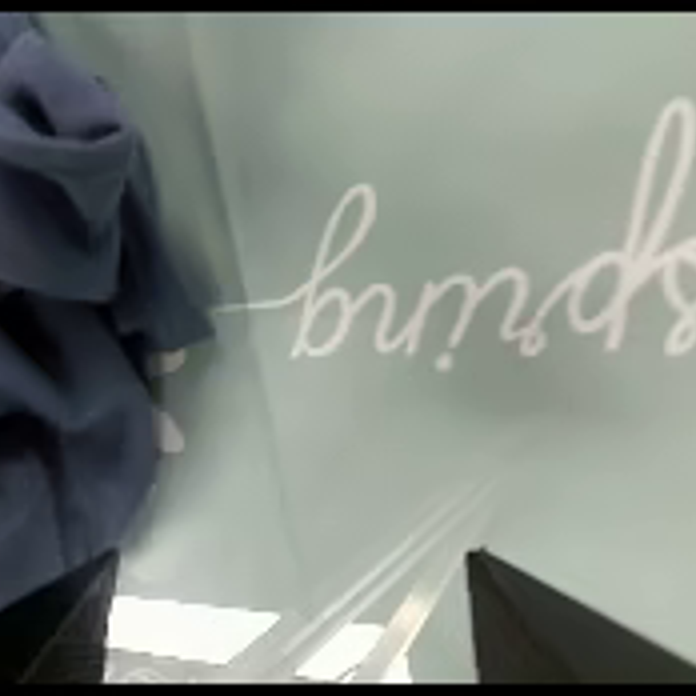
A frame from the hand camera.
Operator: What's the camera depth reading for the point at (418, 570)? Answer in millimetres. A rough figure will do. Digits only.
Robot: 229
Operator: Of the point at (402, 574) and the point at (666, 154), which has the smaller depth?
Robot: point at (666, 154)
Operator: How far into the scene is the point at (254, 522), counting from the camera? Answer in millimetres. A rough figure will do. Digits only.
Robot: 252
Operator: How far is the point at (514, 46) from where the picture was taken? Answer in millimetres. A rough figure will do. Digits only.
Robot: 185
Operator: From where this photo was taken, how far away is the point at (590, 390)? Answer in millimetres. A rough figure will do. Digits only.
Robot: 195
Operator: What is the distance between the camera and the point at (626, 226)? Answer in millimetres. A rough figure will do. Digits only.
Robot: 183
Operator: Any idea how far the point at (402, 574) is from the point at (590, 390)? Answer in millimetres. A rough figure will do. Digits only.
Robot: 71
